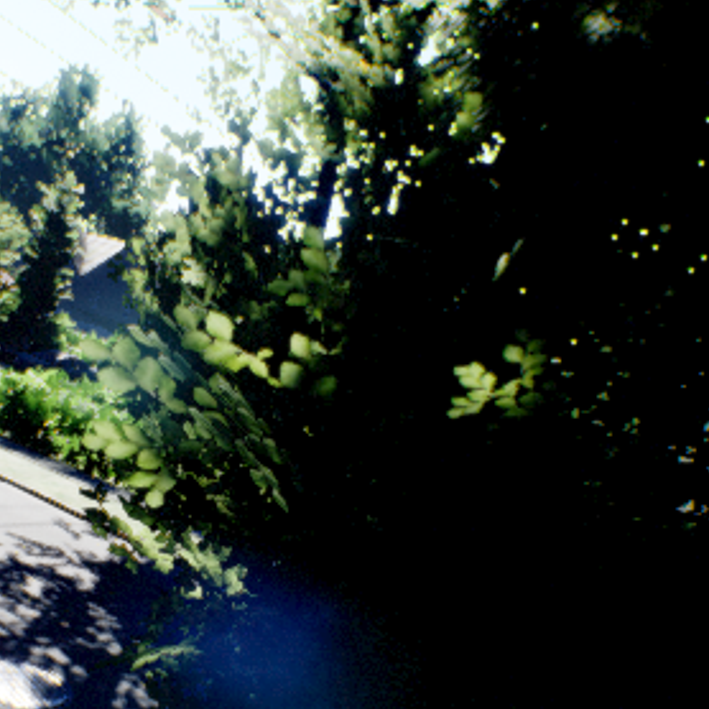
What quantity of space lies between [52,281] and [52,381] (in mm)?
24232

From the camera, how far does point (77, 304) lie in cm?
7378

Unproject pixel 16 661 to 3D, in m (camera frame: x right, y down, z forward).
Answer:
(-3.75, 3.43, 8.21)

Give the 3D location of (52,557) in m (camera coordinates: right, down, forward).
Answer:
(-4.92, 3.30, 12.37)

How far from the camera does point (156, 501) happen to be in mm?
2717

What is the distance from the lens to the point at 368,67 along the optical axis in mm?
3194

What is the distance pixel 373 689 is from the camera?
273 centimetres

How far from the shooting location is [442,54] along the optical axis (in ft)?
10.7

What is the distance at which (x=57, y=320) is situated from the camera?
45486 millimetres

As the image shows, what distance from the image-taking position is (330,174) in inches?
845

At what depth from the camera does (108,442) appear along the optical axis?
2.55 metres

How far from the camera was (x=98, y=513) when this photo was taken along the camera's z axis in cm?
371

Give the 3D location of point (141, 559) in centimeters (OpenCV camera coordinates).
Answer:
(-386, 373, 1406)
